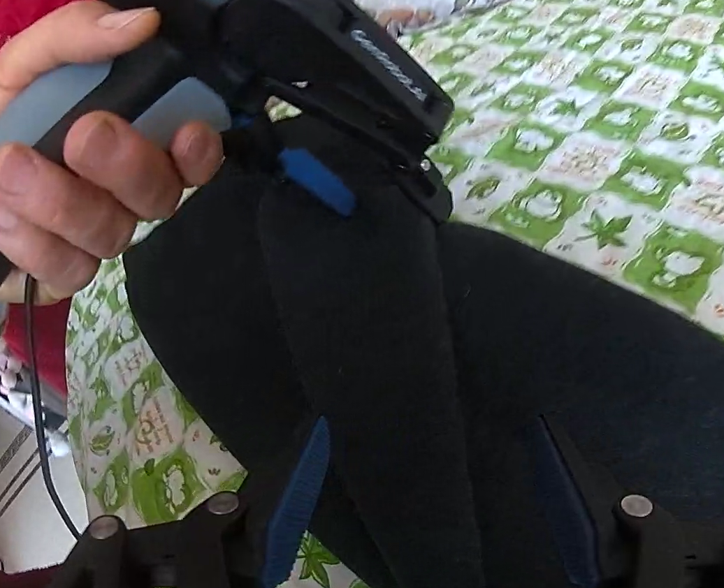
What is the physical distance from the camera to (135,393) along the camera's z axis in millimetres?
235

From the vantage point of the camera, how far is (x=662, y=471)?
0.101 metres

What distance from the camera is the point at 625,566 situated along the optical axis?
0.053m

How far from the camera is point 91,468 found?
21.2cm

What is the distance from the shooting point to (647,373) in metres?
0.120

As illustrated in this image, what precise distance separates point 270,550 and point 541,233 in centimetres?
17.7

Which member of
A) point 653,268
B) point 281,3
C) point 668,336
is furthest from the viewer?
point 653,268

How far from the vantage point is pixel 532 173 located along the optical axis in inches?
8.70

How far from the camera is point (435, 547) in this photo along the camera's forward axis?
0.114 m

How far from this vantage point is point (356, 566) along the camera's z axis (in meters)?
0.122

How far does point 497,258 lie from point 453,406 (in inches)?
2.73

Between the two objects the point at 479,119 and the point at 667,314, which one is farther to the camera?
the point at 479,119

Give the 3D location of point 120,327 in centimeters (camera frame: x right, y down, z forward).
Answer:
(-19.3, 2.4, 30.2)

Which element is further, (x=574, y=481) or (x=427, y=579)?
(x=427, y=579)

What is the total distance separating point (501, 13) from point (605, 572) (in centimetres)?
49.3

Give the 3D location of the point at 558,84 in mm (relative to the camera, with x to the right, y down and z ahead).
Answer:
(138, -157, 265)

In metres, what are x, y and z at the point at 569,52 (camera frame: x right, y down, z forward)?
(0.160, -0.201, 0.281)

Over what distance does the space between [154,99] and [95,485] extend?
0.214m

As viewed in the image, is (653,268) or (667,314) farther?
(653,268)

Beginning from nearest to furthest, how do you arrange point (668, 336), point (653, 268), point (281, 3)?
point (281, 3) < point (668, 336) < point (653, 268)

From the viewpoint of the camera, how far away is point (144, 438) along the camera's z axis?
20.5 centimetres

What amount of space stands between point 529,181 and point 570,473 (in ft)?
0.588

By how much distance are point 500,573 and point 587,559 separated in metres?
0.059
